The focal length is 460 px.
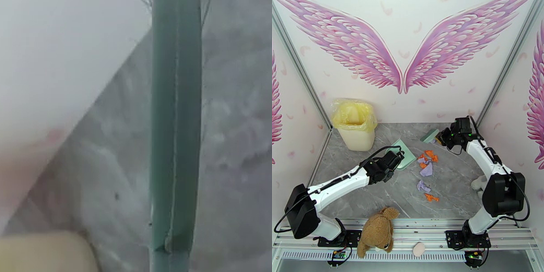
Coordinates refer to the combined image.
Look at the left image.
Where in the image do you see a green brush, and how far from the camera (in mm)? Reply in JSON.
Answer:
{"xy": [175, 122], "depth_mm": 83}

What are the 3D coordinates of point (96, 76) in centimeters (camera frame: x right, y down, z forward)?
(-4.4, -6.6, 51.5)

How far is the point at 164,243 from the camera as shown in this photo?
8.3 cm

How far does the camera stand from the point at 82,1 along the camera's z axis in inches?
15.62

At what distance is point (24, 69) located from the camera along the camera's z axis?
18.01 inches

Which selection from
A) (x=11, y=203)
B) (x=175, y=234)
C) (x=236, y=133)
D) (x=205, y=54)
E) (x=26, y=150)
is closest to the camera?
(x=175, y=234)

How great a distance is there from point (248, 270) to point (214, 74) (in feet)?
0.555

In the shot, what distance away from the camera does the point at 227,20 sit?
37.6 cm

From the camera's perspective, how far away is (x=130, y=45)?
1.582 ft

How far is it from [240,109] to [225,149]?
37 millimetres

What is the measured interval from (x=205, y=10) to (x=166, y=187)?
34.2cm

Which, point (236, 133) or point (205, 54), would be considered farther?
point (205, 54)

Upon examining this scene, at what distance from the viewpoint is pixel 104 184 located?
1.799 ft

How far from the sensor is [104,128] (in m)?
0.543

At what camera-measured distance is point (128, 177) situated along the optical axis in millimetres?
507

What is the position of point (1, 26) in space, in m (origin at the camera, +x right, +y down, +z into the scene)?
(-0.120, -0.096, 0.389)

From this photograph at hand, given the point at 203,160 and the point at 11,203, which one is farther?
the point at 11,203

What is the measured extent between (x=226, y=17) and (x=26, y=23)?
0.576 ft
